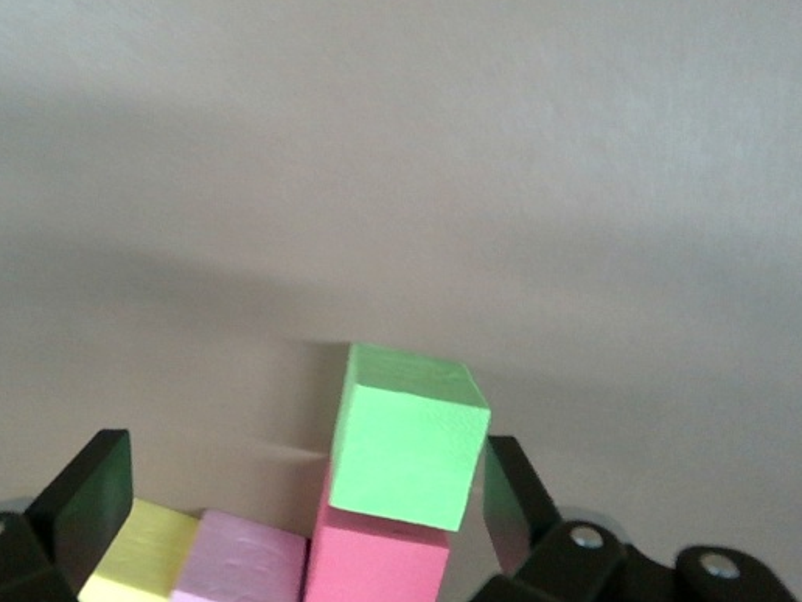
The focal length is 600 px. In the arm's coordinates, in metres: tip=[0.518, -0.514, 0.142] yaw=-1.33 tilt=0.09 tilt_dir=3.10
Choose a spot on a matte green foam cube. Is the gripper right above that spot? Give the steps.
Matte green foam cube: pixel (412, 422)
Where the gripper would land: (333, 310)
Offset right in the picture ≈ 0.035 m
Offset up in the picture ≈ -0.032 m
Picture right, in the arm's axes = (cos(yaw), sin(yaw)) = (cos(-1.33), sin(-1.33)) = (0.238, -0.971)
Picture up, in the arm's axes = (-sin(yaw), cos(yaw)) = (0.971, 0.238)
Move = offset right × picture right + offset up × picture up = 0.035 × (0.238, -0.971) + (-0.032) × (0.971, 0.238) = (-0.023, -0.042) m
New position = tip + move = (0.518, -0.514) + (-0.023, -0.042) = (0.495, -0.556) m
Distance to move = √((-0.023)² + (-0.042)²) = 0.048 m
Lined up (within 0.02 m)? 0.048 ≥ 0.02, so no
